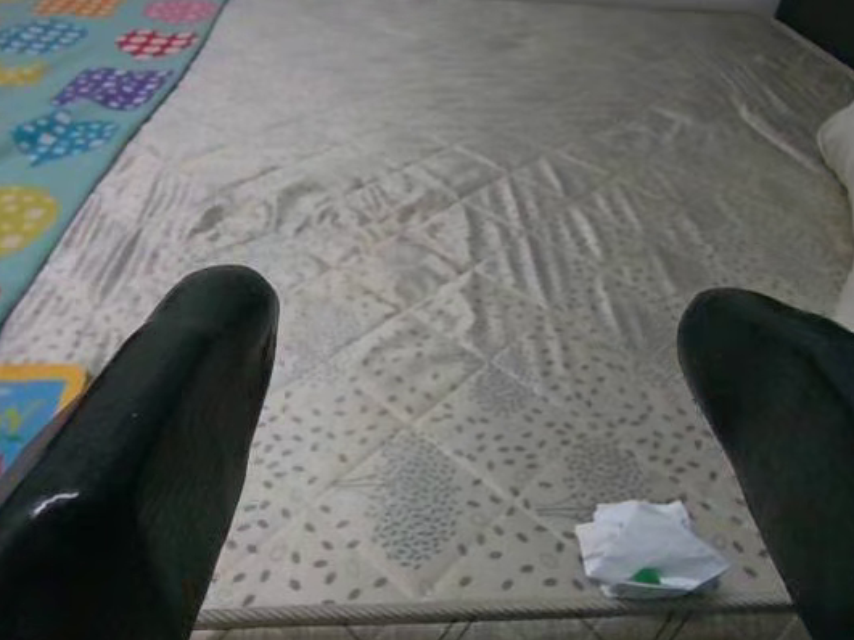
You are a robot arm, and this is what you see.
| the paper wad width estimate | 8.4 cm |
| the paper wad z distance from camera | 43.5 cm |
